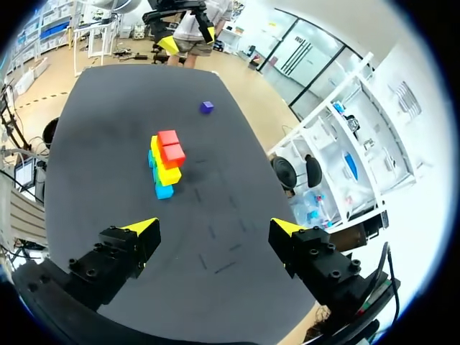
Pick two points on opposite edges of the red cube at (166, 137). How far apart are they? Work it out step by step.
Actual size ≈ 3.2 cm
Opposite edges: (158, 139), (177, 136)
Apparent size = √((177 - 158)² + (139 - 136)²) = 19 px
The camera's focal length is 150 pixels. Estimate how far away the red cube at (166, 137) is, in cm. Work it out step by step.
Depth = focal length × actual size / apparent size = 150 × 3.2 / 19 = 25.3 cm
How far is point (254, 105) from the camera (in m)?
2.271
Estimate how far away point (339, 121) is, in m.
1.006
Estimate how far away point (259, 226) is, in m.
0.378
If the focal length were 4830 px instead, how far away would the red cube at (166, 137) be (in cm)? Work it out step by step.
Depth = focal length × actual size / apparent size = 4830 × 3.2 / 19 = 813.5 cm
